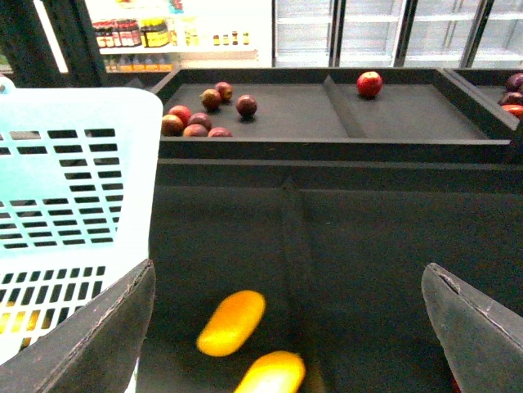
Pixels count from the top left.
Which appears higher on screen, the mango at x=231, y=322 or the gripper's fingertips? In the picture, the gripper's fingertips appear higher than the mango at x=231, y=322.
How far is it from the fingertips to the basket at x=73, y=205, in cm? I estimate 31.5 cm.
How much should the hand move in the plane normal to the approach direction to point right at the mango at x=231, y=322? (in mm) Aligning the claw with the mango at x=231, y=322 in the gripper's frame takes 51 mm to the left and 309 mm down.
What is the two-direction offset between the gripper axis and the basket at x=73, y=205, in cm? The sideways and vertical offset from the gripper's axis to the basket at x=73, y=205 is 20.6 cm to the left and 10.4 cm down.
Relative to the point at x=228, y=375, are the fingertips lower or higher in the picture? In the picture, the fingertips appear higher than the point at x=228, y=375.
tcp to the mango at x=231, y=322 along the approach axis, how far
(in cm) Approx. 23.5 cm.
